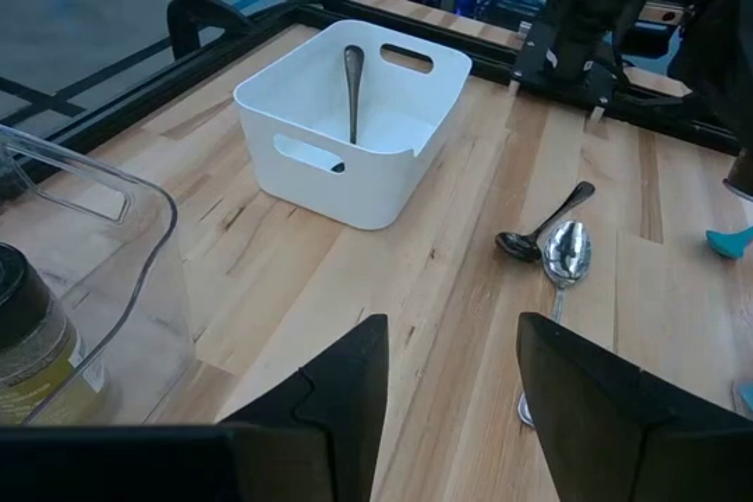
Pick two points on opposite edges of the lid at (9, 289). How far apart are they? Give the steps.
True size ≈ 3.9 cm
Edge pixels: (9, 246), (9, 346)
Apparent size = 346 - 246 = 100 px
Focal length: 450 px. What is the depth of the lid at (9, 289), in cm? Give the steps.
Distance from the camera = focal length × true size / apparent size = 450 × 3.9 / 100 = 17.6 cm
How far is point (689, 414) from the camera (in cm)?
6.0
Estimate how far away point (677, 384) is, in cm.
31.0
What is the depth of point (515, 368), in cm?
30.0
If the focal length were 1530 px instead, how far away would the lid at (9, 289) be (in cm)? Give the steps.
Distance from the camera = focal length × true size / apparent size = 1530 × 3.9 / 100 = 59.7 cm
